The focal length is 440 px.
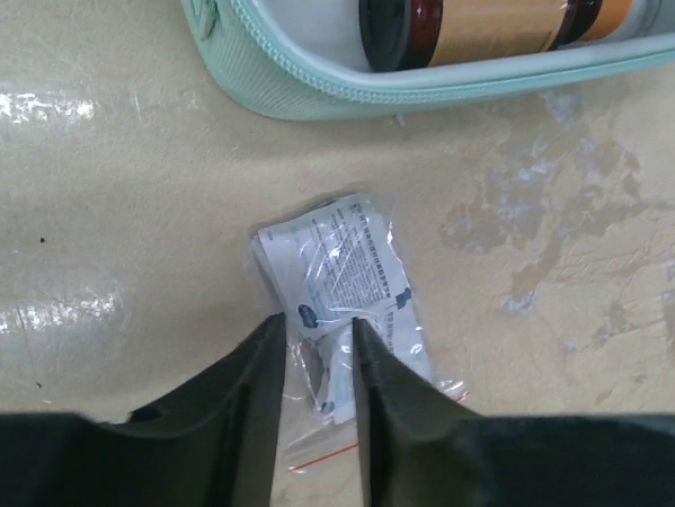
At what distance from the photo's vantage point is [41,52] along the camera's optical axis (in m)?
0.15

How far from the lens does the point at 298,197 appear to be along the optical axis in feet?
0.60

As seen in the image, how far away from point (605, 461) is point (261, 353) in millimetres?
83

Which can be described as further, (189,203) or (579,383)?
(579,383)

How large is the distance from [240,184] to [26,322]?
93 millimetres

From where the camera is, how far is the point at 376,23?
0.512 feet

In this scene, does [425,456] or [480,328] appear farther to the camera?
[480,328]

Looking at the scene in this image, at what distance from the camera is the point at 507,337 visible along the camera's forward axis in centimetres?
23.1

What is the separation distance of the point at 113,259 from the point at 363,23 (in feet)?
0.42

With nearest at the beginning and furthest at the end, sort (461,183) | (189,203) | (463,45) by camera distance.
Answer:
(463,45) < (189,203) < (461,183)

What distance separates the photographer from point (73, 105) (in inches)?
5.96

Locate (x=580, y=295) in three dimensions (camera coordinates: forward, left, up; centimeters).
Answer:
(24.1, -13.5, -2.4)

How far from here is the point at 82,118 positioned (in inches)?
6.02

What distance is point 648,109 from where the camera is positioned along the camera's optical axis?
231mm

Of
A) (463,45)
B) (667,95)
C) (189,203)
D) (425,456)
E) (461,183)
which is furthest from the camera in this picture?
(667,95)

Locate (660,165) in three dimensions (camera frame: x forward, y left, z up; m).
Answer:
(0.242, -0.181, 0.050)

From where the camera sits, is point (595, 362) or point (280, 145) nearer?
point (280, 145)

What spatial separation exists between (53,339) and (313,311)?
3.85 inches

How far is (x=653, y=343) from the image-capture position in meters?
0.27

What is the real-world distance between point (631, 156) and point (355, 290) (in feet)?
0.57

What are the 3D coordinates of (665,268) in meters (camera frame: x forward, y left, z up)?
(0.259, -0.197, -0.009)

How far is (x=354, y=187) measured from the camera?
0.619 feet
